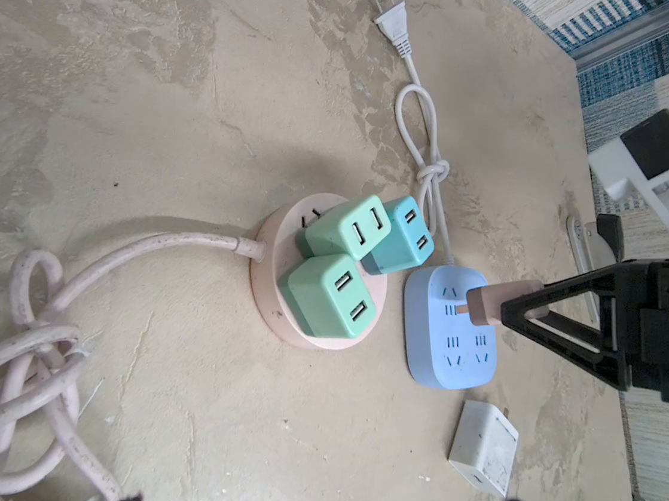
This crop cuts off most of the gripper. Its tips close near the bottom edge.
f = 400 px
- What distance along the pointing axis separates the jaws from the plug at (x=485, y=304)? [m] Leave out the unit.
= 0.184
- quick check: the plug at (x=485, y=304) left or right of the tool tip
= right
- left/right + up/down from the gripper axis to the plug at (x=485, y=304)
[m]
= 0.123 right, 0.079 down
